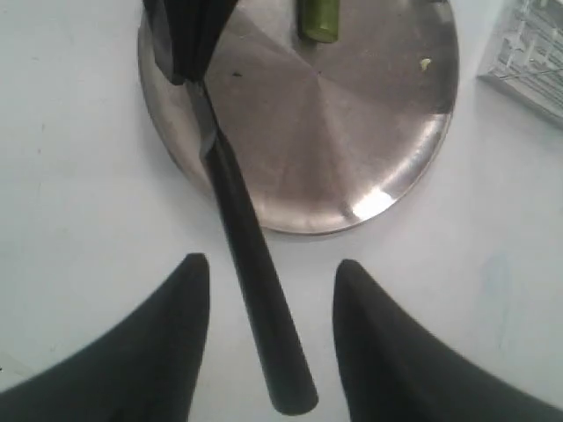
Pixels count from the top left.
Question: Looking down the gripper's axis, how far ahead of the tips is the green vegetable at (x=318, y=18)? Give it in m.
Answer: 0.228 m

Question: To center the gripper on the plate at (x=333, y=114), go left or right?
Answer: right

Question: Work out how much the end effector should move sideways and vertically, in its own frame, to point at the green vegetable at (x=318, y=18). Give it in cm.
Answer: 3.0 cm right, then 7.9 cm up

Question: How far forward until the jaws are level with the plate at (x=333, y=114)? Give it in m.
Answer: 0.234 m

